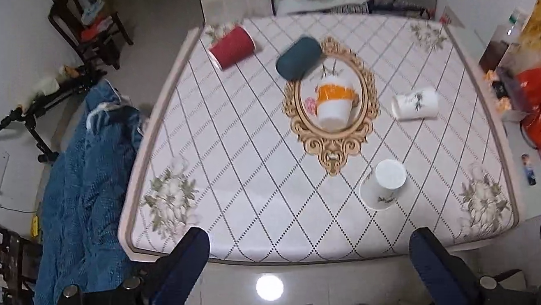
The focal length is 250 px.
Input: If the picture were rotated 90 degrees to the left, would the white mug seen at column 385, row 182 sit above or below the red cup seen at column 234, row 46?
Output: Above.
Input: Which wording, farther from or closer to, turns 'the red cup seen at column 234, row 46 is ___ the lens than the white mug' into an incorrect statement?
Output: Closer to.
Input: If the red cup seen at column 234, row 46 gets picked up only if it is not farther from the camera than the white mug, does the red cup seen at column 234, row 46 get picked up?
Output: No.
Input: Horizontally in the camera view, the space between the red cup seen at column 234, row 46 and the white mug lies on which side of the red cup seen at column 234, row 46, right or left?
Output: Right.
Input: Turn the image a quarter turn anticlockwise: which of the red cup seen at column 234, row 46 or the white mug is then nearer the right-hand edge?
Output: The white mug.
